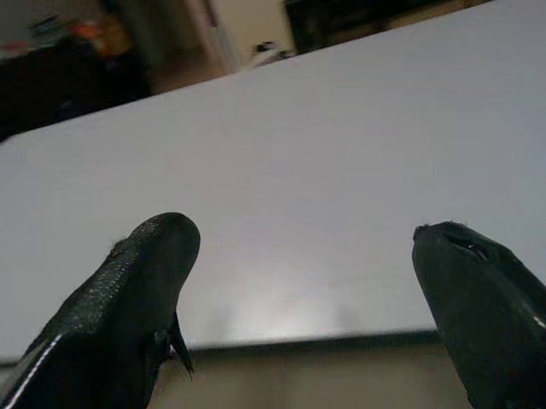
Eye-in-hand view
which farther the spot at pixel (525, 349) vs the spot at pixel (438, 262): the spot at pixel (438, 262)
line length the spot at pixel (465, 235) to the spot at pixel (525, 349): 27 mm
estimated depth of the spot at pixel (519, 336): 62 mm
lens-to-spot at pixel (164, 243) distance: 81 mm
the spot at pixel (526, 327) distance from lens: 61 mm
